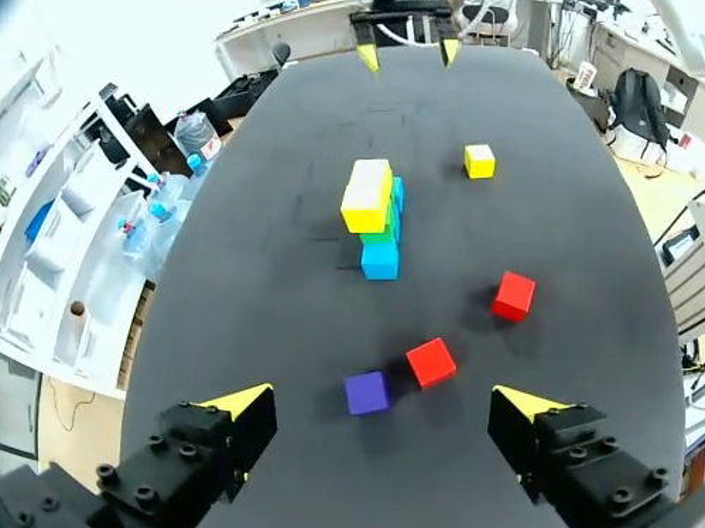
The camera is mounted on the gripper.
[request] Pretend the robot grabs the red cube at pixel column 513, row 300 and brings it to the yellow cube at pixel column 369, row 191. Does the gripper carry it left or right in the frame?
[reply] left
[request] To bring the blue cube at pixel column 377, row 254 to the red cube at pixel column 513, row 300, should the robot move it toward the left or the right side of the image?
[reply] right
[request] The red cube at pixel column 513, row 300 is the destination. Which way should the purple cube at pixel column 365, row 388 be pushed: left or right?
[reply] right
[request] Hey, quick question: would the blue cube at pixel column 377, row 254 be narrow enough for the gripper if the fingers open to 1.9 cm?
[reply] no
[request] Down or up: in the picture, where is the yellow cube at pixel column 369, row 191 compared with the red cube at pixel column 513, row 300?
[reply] up
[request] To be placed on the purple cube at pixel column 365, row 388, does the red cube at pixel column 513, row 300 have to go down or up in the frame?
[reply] down
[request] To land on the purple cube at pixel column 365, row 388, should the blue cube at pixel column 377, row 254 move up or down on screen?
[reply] down
